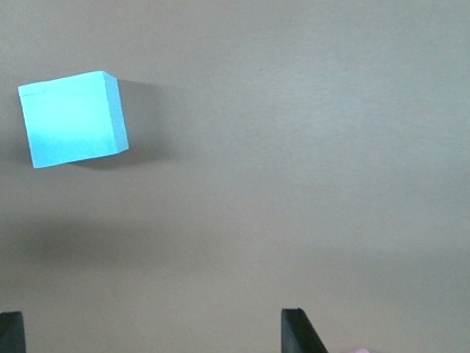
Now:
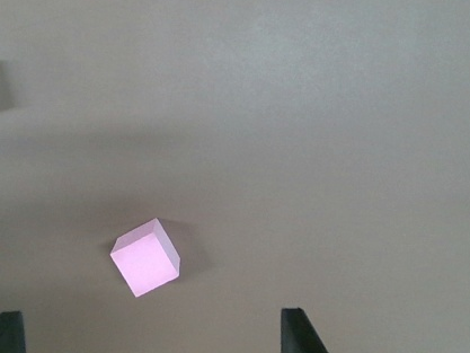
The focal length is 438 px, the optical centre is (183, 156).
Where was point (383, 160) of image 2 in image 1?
out of view
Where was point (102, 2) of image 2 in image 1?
[323, 16]
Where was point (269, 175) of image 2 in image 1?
out of view
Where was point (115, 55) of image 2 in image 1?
[334, 97]
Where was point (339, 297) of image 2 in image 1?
out of view
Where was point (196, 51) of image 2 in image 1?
[458, 103]
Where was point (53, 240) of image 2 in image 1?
out of view
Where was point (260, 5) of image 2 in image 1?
out of view
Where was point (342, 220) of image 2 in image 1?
out of view
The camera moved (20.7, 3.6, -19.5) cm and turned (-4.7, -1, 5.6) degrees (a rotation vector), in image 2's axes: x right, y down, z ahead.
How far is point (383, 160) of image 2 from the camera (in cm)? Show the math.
Match in image 1: out of view, so can't triangulate
Depth ≈ 54.4 cm
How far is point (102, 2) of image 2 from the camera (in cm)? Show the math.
Match in image 1: (323, 16)
Lens distortion: small
With the camera's turn undone = (323, 16) rotated by (4.7, 1, -5.6) degrees = (319, -40)
Parallax in x = 319 − 102 = 217 px
Pixels from centre = 319 − 183 = 136 px
Depth = (focal length × move right − pixels from centre × move ahead) ÷ parallax = (438 × 20.7 − 136 × (-19.5)) ÷ 217 = (9066.6 − (-2652)) ÷ 217 = 11718.6 ÷ 217 = 54.0 cm
